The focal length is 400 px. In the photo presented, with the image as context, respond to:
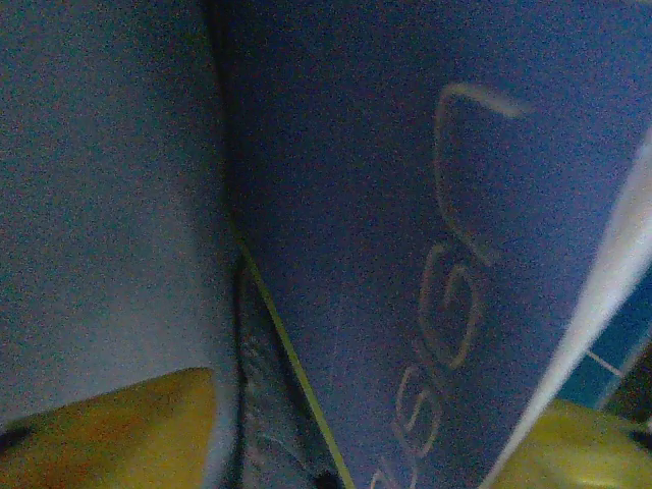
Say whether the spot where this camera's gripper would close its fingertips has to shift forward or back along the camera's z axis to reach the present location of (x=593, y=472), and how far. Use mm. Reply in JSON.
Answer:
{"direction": "back", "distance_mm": 35}

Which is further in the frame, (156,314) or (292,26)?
(156,314)

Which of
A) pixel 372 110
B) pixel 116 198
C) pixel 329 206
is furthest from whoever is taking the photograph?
pixel 116 198

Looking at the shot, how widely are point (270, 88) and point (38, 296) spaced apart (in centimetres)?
9.4

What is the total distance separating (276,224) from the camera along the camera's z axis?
0.146 m

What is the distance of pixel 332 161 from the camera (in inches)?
4.00

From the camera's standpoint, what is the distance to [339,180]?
101 millimetres

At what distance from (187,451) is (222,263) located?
0.114 m

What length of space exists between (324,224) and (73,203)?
0.081m

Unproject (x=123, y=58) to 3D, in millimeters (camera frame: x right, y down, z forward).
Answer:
(-67, -62, 132)

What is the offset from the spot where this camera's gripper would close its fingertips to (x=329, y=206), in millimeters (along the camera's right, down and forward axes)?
(0, -44, 15)

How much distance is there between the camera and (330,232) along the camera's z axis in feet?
0.366

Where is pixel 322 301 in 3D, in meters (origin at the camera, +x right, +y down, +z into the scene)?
(-0.001, 0.018, 0.126)

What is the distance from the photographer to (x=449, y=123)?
63mm

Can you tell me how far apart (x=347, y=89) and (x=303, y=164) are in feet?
0.107

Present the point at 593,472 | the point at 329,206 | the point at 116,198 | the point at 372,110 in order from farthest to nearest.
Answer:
1. the point at 116,198
2. the point at 329,206
3. the point at 372,110
4. the point at 593,472

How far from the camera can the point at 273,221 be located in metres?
0.147

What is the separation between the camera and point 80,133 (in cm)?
12.6

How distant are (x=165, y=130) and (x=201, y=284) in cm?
6.6

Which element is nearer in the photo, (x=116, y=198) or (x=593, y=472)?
(x=593, y=472)

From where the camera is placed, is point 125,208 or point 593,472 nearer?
point 593,472

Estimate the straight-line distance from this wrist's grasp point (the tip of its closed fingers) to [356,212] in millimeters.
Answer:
42

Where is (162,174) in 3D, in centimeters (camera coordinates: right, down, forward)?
(-6.2, -2.7, 15.4)

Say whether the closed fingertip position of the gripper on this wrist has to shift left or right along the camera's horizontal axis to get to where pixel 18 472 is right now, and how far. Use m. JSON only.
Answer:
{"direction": "left", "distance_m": 0.044}

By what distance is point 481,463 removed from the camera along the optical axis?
72 mm

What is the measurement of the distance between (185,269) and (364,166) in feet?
0.355

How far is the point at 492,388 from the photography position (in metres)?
0.068
